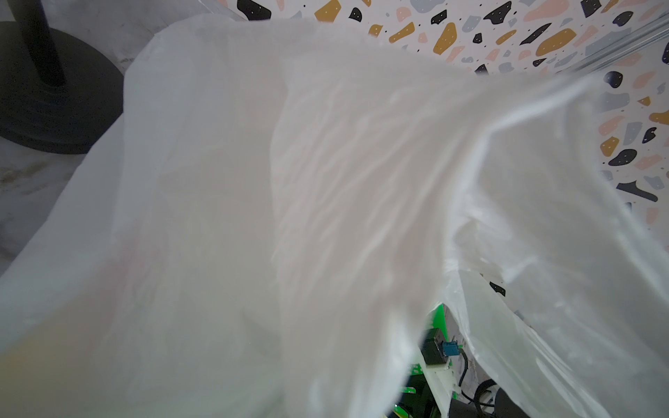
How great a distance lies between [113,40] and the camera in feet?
0.878

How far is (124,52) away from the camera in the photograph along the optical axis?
27.2 centimetres

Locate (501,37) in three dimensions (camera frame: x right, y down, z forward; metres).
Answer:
(0.358, -0.356, 0.494)

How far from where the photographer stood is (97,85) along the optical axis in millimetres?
237

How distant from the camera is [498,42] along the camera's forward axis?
0.505 meters

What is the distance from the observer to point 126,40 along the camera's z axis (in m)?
0.276

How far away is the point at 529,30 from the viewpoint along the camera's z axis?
1.595ft

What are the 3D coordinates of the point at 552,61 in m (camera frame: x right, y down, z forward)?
(0.530, -0.350, 0.563)

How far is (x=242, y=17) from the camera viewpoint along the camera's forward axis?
39.8 cm

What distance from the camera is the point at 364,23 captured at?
0.444m

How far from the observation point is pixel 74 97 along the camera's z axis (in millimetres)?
222

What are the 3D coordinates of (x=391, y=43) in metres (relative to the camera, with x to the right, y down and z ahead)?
(0.125, -0.337, 0.485)

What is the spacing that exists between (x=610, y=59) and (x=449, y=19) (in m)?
0.417
